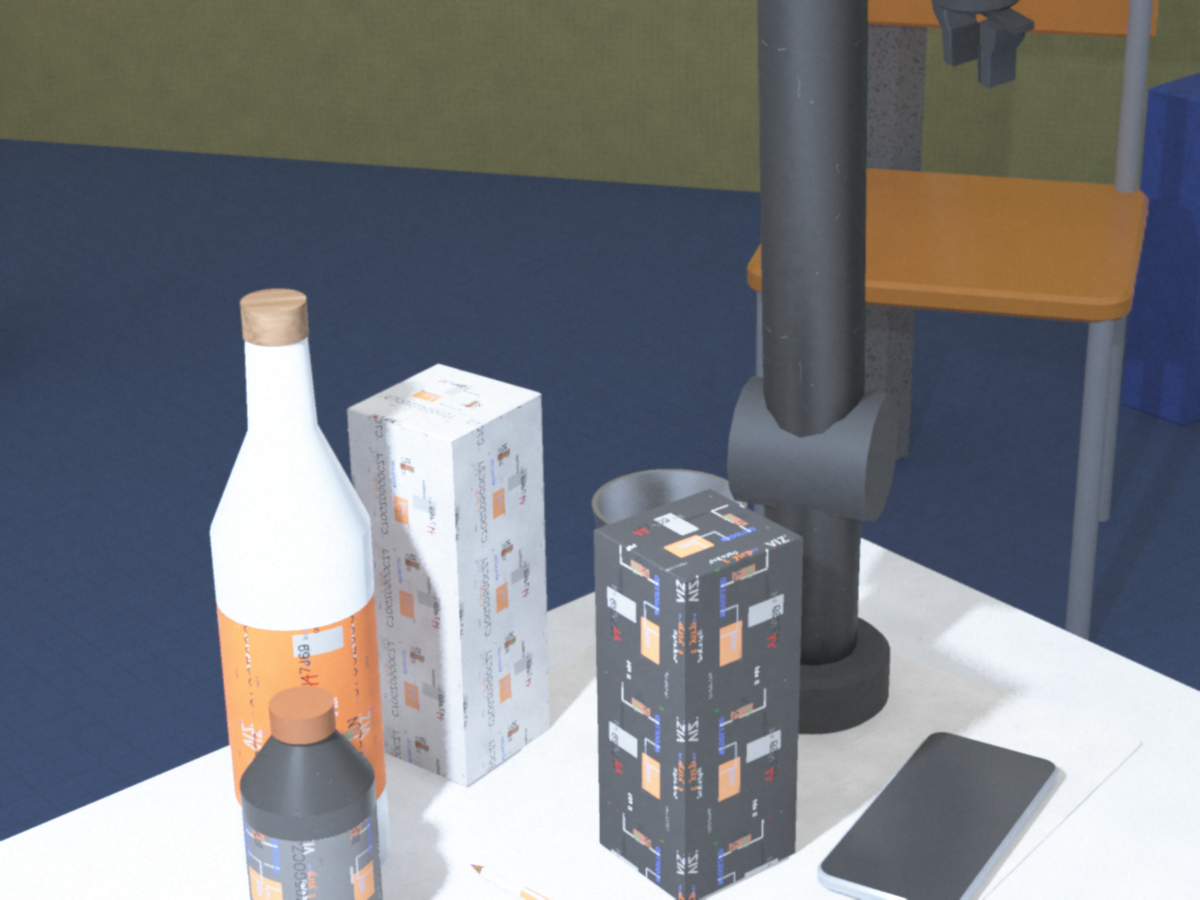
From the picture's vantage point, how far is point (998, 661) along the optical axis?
137.3 centimetres

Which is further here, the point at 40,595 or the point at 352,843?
the point at 40,595

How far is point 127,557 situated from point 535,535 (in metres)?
1.935

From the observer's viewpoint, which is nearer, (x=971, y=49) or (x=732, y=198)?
(x=971, y=49)

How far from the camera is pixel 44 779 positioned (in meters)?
2.606

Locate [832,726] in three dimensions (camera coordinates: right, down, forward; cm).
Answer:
(12.7, 15.2, 129.4)

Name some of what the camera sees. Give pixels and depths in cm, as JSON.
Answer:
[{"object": "phone", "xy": [939, 822], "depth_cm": 120.5}, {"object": "box", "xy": [456, 567], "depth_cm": 120.1}]

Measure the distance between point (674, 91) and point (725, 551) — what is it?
335.8 centimetres

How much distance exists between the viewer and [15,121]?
4777 millimetres

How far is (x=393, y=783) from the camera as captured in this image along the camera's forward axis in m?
1.263

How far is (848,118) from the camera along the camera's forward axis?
1.157 meters

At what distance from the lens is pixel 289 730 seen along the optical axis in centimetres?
106.8

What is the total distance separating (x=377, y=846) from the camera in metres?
1.106

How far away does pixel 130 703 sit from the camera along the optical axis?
2752 millimetres

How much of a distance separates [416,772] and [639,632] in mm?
210

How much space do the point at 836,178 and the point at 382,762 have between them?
368 millimetres

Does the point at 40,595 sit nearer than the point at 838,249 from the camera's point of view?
No

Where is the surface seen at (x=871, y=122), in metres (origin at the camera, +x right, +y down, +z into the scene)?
(0.360, -0.435, 3.132)
